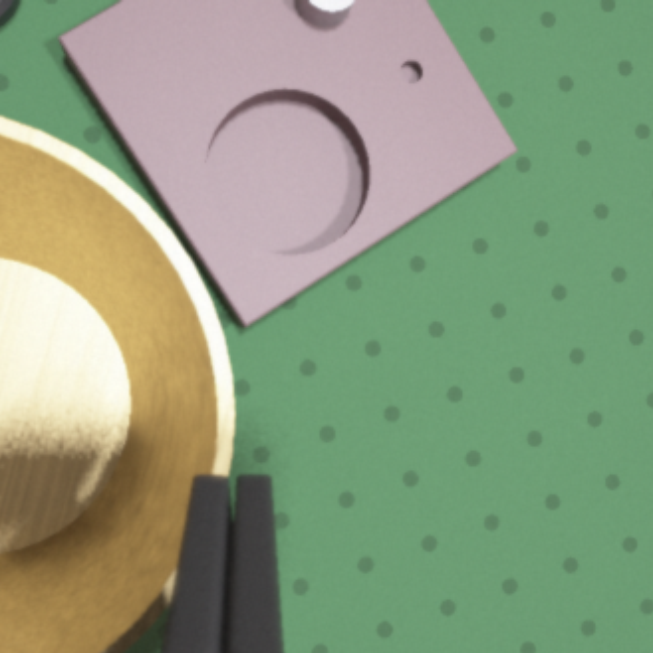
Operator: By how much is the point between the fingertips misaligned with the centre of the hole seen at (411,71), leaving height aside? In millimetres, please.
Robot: roughly 101mm
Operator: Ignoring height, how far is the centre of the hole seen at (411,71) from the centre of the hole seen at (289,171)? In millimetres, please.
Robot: roughly 38mm
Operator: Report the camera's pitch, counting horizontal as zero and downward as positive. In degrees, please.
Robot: roughly 80°
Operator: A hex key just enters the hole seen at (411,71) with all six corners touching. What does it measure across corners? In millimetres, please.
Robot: roughly 6mm
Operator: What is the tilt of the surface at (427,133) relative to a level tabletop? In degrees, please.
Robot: roughly 0°
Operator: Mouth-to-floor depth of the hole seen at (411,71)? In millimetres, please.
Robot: roughly 4mm
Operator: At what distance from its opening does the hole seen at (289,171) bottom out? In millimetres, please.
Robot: roughly 9mm
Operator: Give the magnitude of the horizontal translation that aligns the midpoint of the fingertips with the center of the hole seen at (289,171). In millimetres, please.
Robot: roughly 68mm
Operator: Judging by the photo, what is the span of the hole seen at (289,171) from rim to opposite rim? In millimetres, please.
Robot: roughly 38mm
